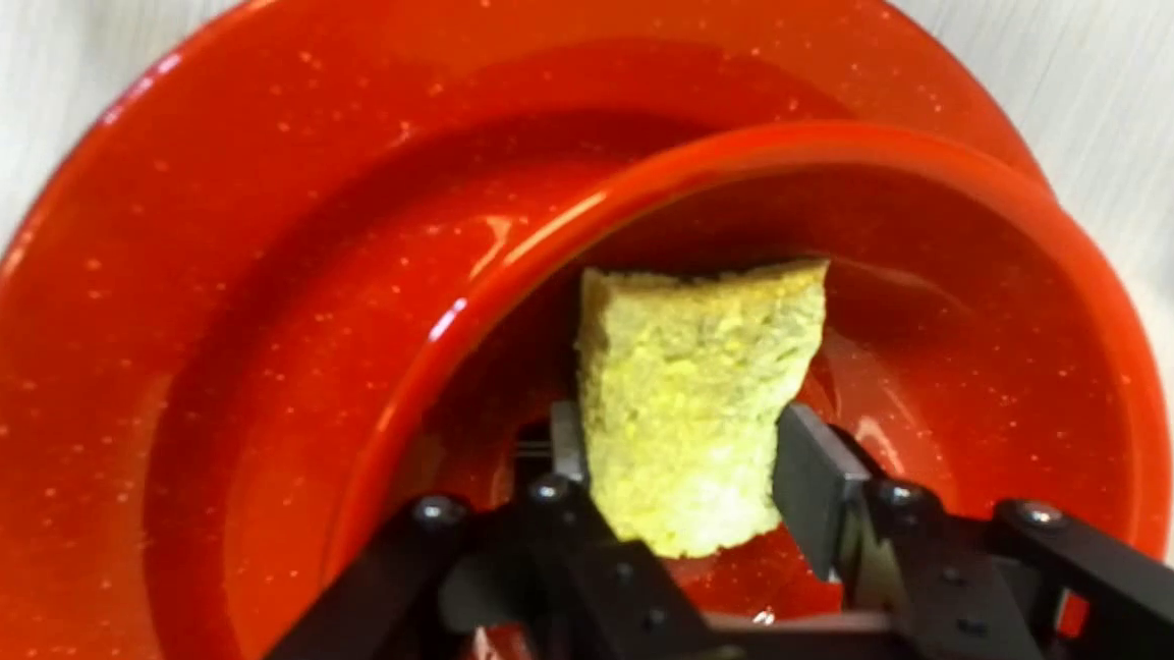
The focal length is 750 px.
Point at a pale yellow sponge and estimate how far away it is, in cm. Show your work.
Pixel: (695, 347)
Endpoints: (582, 415), (783, 407)
Size in the image = √((783 − 582)² + (415 − 407)²) = 201 px
Actual size ≈ 4.4 cm
Depth = focal length × actual size ÷ size in the image = 750 × 4.4 ÷ 201 = 16.4 cm
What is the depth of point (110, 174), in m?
0.128
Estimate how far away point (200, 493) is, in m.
0.155
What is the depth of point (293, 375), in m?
0.157
